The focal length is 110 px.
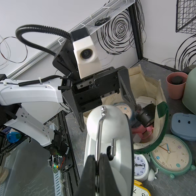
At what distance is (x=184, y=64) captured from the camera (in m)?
0.610

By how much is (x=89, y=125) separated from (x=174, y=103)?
0.541 meters

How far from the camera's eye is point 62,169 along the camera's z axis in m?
0.540

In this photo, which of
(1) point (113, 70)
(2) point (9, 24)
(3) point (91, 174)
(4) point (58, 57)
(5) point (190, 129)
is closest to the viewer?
(3) point (91, 174)

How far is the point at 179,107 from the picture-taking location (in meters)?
0.500

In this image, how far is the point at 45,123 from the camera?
2.748ft

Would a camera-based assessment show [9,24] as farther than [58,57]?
Yes

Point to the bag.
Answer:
(146, 84)

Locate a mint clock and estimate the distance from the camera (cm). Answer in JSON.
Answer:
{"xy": [170, 152], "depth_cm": 37.7}

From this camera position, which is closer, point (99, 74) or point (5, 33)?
point (99, 74)

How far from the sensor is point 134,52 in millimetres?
851

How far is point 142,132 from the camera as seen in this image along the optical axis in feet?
1.534

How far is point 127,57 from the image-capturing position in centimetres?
84.6

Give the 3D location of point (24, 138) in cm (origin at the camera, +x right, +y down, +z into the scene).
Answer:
(-56.1, 29.2, 83.1)

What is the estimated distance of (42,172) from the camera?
0.583 m

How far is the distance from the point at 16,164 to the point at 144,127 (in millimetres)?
811

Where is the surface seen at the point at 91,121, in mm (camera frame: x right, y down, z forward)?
(-8, 25, 126)

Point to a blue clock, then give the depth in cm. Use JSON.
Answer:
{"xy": [186, 126], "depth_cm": 41.1}

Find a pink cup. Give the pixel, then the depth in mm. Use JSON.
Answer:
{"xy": [176, 86], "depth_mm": 462}

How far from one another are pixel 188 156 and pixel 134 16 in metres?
0.743

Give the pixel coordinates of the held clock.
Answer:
(105, 125)

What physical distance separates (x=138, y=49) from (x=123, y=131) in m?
0.851
